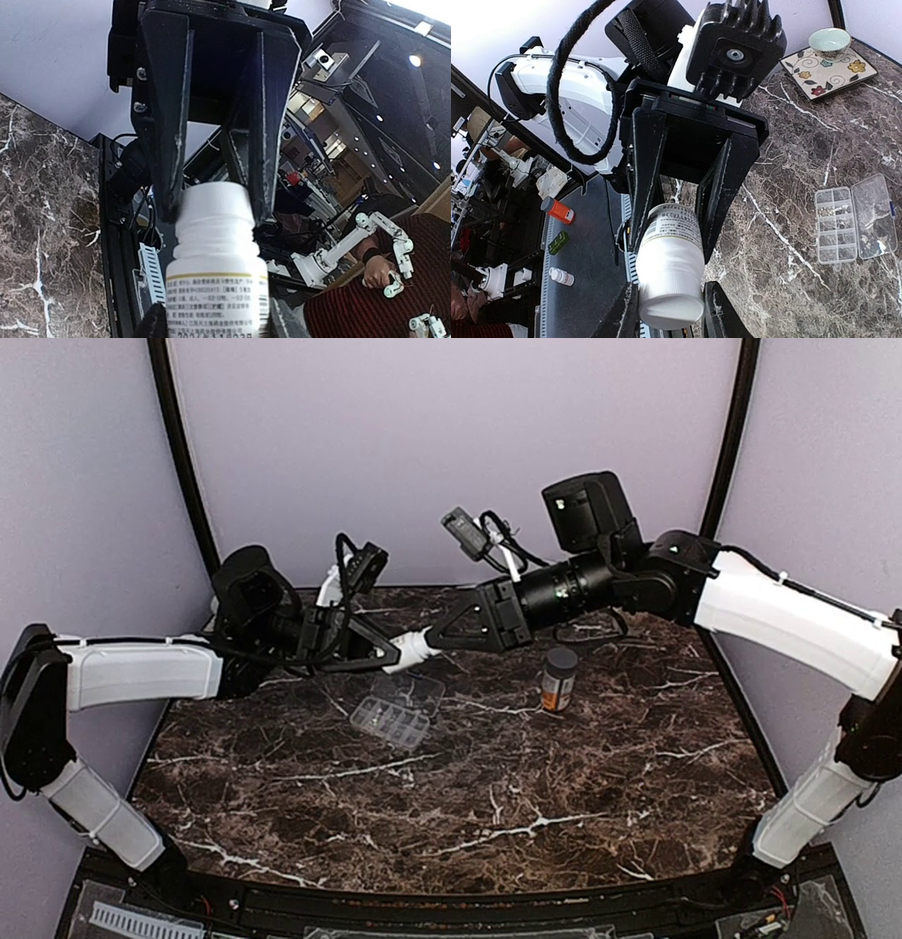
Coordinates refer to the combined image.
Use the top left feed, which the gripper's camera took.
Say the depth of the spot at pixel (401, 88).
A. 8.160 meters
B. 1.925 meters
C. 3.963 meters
C
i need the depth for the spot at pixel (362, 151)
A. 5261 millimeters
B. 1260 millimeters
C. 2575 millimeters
A
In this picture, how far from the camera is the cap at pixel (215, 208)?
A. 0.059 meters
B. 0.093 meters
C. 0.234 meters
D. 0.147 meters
B
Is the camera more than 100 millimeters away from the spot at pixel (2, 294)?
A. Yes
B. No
A
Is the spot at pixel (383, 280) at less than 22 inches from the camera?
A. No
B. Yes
A
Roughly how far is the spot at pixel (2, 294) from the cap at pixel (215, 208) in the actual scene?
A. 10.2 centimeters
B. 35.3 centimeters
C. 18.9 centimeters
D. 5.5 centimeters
B
